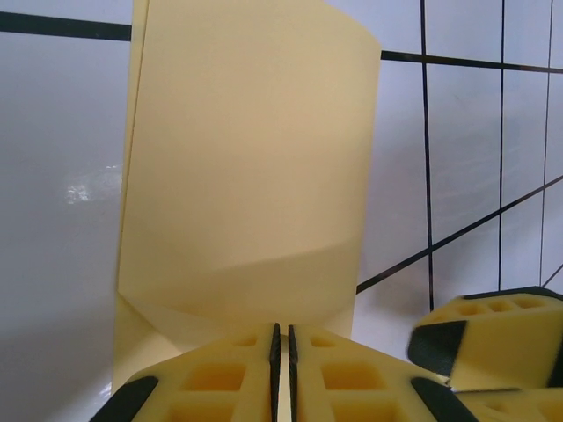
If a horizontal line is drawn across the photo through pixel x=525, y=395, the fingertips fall above it.
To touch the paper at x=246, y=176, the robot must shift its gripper 1.2 centimetres to the left, 3.3 centimetres up and 3.8 centimetres forward.
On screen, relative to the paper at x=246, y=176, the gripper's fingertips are lower.
